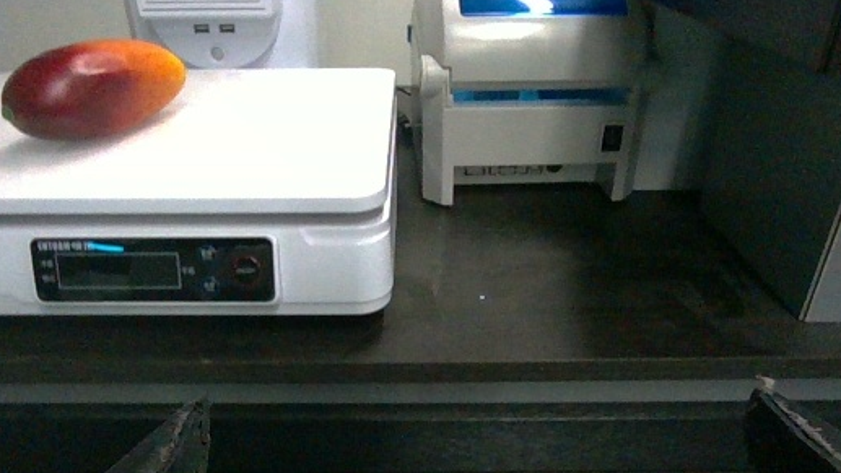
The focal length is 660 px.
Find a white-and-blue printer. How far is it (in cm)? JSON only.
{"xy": [529, 54], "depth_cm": 47.9}
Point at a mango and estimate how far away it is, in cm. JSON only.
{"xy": [83, 90], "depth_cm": 38.5}
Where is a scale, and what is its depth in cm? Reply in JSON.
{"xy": [130, 233], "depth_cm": 34.8}
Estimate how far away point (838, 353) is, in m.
0.369
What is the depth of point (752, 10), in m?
0.321
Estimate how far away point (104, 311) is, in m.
0.361
